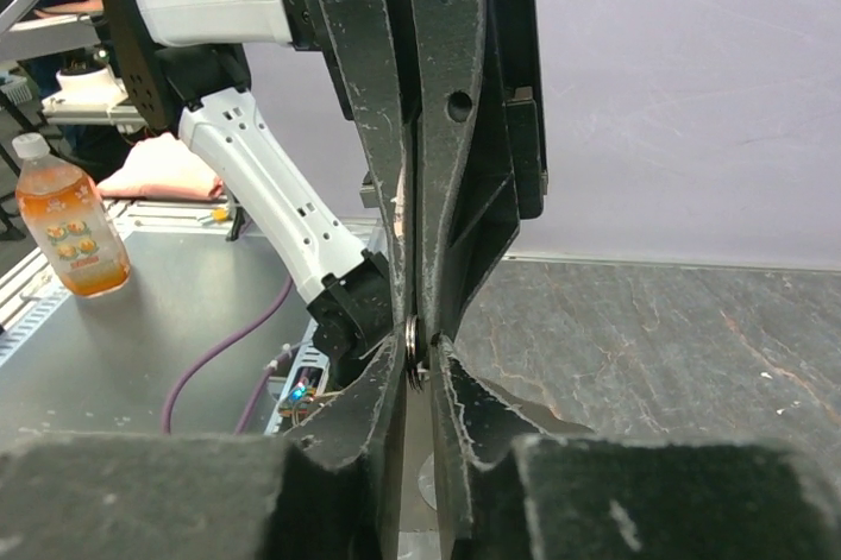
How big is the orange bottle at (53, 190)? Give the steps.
Actual span ~ 20.2 cm
Edges: (27, 134), (102, 292)
Apparent span = sqrt((102 - 27)**2 + (292 - 134)**2) = 175 px
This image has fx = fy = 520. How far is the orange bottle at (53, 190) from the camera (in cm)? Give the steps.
Depth = focal length * actual span / apparent span = 520 * 20.2 / 175 = 60.0 cm
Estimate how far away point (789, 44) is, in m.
0.57
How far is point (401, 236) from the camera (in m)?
0.16
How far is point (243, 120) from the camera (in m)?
0.45
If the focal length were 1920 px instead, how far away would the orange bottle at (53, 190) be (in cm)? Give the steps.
Depth = focal length * actual span / apparent span = 1920 * 20.2 / 175 = 221.6 cm
